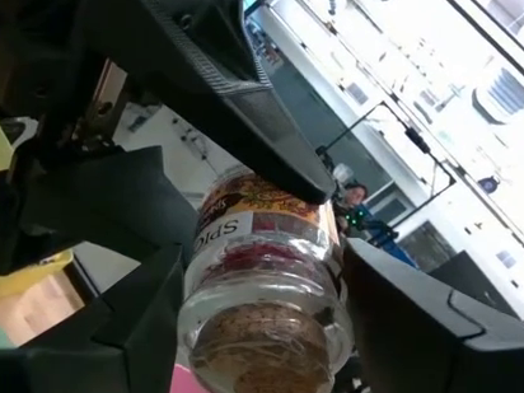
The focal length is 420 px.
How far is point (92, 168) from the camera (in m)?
0.147
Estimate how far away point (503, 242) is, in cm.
407.8
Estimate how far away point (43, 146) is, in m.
0.143
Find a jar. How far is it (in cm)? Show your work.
Position in the image: (262, 299)
Endpoints: (185, 280), (344, 303)
Size in the image = sqrt((344 - 185)^2 + (303 - 280)^2) = 161 px
Real size ≈ 3.5 cm
Depth = focal length * real size / size in the image = 420 * 3.5 / 161 = 9.1 cm
